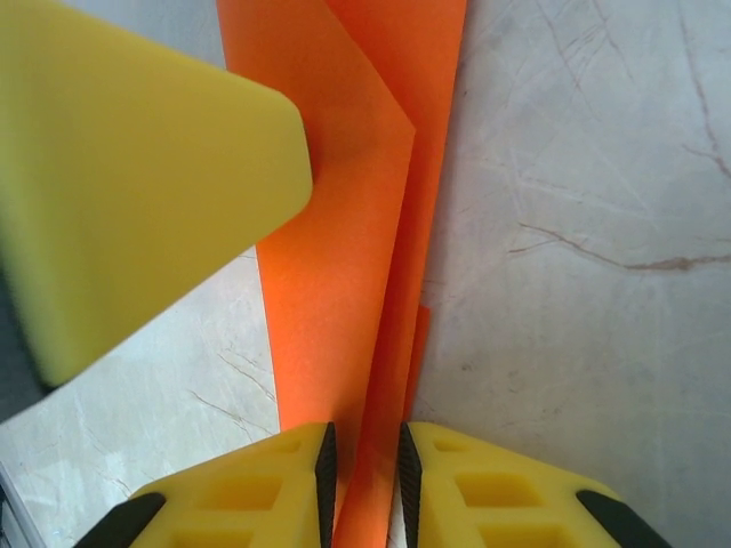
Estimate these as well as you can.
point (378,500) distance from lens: 98 mm
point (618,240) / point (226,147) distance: 59 mm
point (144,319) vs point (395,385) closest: point (144,319)
